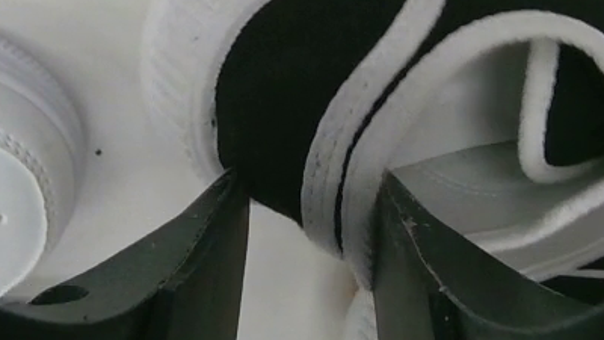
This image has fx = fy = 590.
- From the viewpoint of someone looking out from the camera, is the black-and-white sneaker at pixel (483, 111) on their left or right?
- Right.
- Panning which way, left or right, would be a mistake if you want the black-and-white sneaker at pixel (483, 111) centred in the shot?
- Left.
